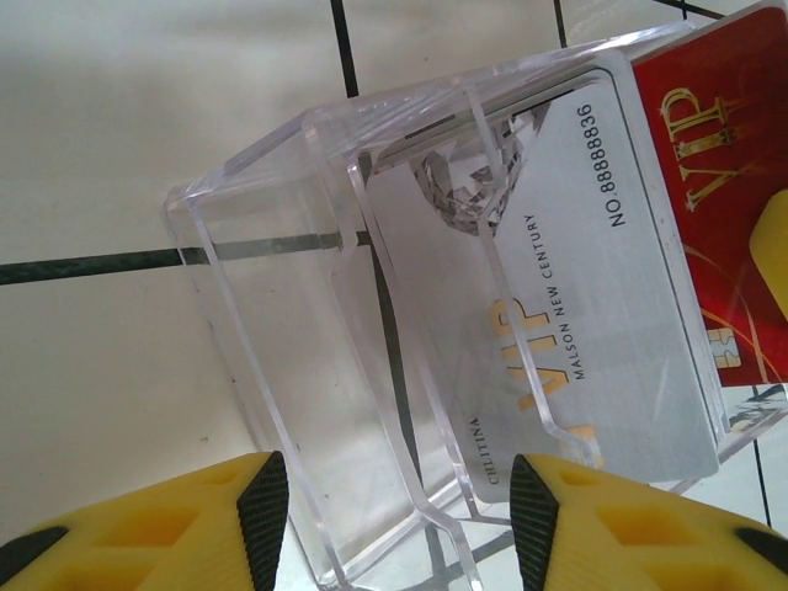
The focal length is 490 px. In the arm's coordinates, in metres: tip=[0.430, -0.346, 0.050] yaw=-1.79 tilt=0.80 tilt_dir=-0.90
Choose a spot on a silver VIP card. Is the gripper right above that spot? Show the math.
Silver VIP card: at (579, 283)
Spot straight below the gripper: (316, 446)
Error right in the image ≈ 0.037 m
Error up in the image ≈ 0.039 m
Image right, in the arm's axes = (cos(yaw), sin(yaw)) = (cos(-1.79), sin(-1.79)) = (-0.217, -0.976)
Image up, in the arm's axes = (-sin(yaw), cos(yaw)) = (0.976, -0.217)
Move = error right × image right + error up × image up = 0.037 × (-0.217, -0.976) + 0.039 × (0.976, -0.217) = (0.030, -0.045) m
Goal = tip + move = (0.430, -0.346) + (0.030, -0.045) = (0.460, -0.391) m
Distance to move = √(0.030² + (-0.045)²) = 0.054 m
Lined up (within 0.02 m)? 0.054 ≥ 0.02, so no
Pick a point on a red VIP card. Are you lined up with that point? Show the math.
Red VIP card: at (727, 160)
Spot straight below the gripper: (316, 446)
Error right in the image ≈ 0.072 m
Error up in the image ≈ 0.069 m
Image right, in the arm's axes = (cos(yaw), sin(yaw)) = (cos(-1.79), sin(-1.79)) = (-0.217, -0.976)
Image up, in the arm's axes = (-sin(yaw), cos(yaw)) = (0.976, -0.217)
Move = error right × image right + error up × image up = 0.072 × (-0.217, -0.976) + 0.069 × (0.976, -0.217) = (0.052, -0.085) m
Goal = tip + move = (0.430, -0.346) + (0.052, -0.085) = (0.482, -0.431) m
Distance to move = √(0.052² + (-0.085)²) = 0.100 m
Lined up (within 0.02 m)? 0.100 ≥ 0.02, so no
